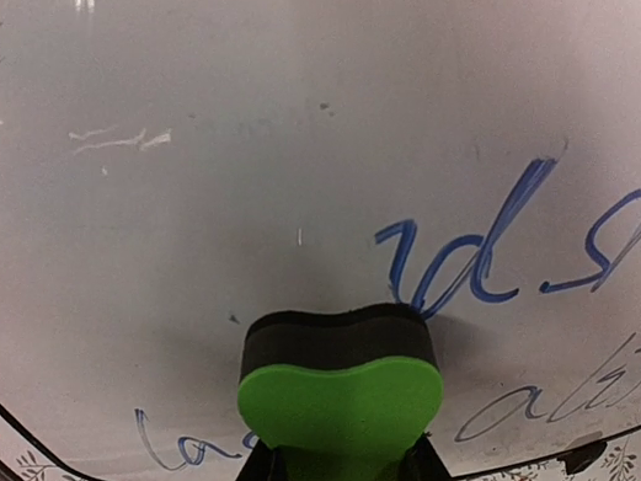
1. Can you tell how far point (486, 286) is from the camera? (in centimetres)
Approximately 8.5 centimetres.
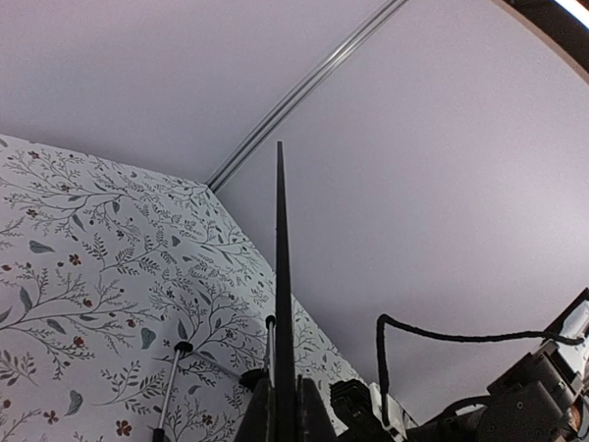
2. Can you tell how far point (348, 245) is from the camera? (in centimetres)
Approximately 77.3 centimetres.
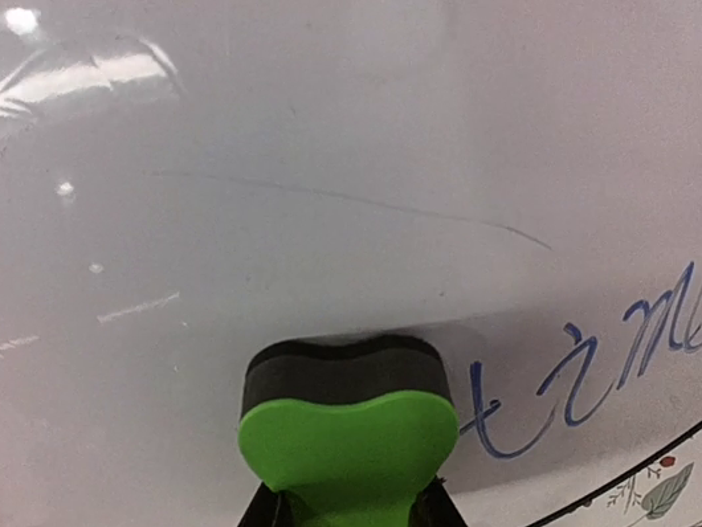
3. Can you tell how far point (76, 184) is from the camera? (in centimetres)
Approximately 6.3 centimetres.
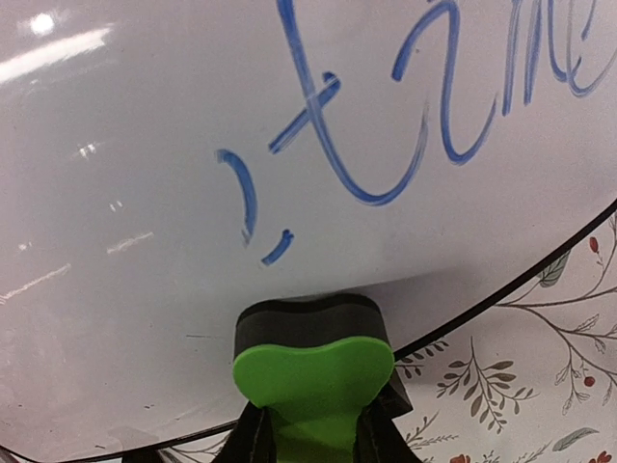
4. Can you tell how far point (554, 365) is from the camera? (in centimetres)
Approximately 12.0 centimetres.
